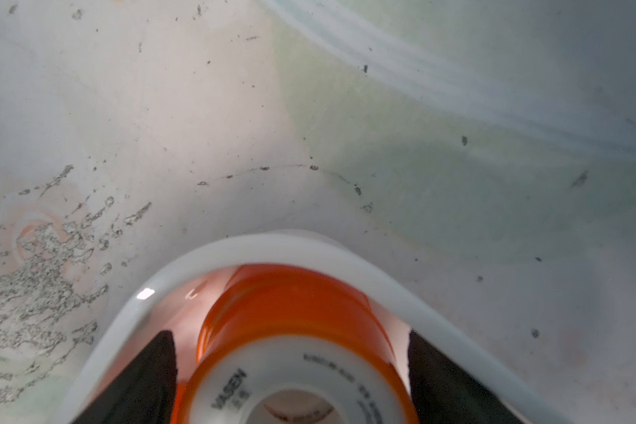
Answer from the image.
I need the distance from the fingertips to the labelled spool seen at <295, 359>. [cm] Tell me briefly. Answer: approx 2.2 centimetres
